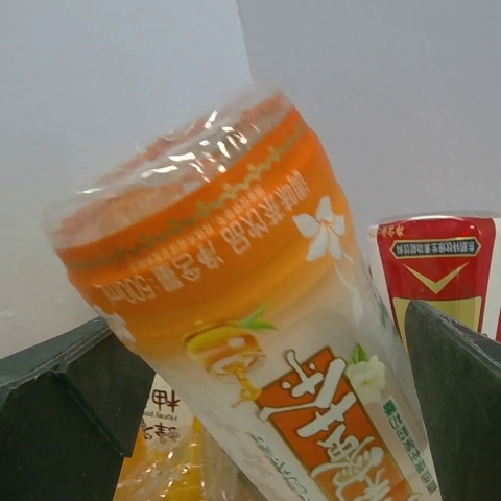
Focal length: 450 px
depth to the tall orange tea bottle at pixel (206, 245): 3 inches.
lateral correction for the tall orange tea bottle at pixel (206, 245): Left.
